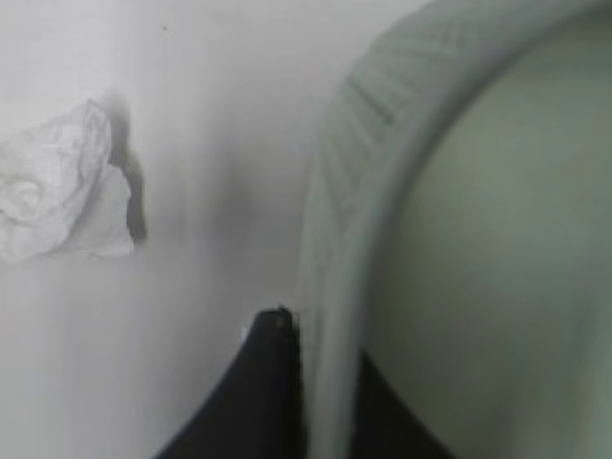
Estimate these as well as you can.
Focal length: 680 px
(1) Where along the depth axis is the spot at x=544, y=241, counting from the camera?
Solution: 16.2cm
(2) Estimate, in the real 3D scene, the distance from the spot at x=270, y=70 to the spot at x=111, y=111.
Solution: 5.0cm
(3) The spot at x=10, y=309 — depth?
Solution: 21.0cm
(4) Camera distance of the spot at x=180, y=84?
Solution: 20.6cm
(5) Which object has the greater depth, the spot at x=270, y=70 or the spot at x=468, y=422?
Solution: The spot at x=270, y=70
